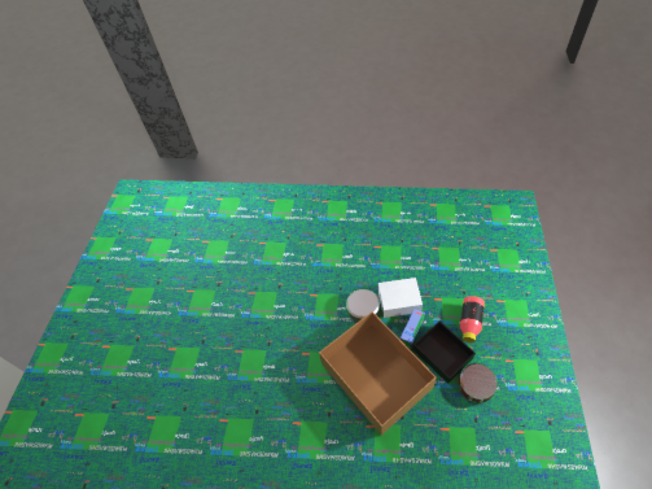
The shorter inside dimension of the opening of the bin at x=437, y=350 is 8.7 centimeters.
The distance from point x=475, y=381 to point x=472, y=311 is 17.1 centimeters.
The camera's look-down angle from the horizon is 53°.
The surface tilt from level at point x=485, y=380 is 0°.
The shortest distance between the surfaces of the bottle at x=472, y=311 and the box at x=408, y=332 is 9.1 centimeters.
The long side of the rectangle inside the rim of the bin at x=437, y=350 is 11.0 centimeters.
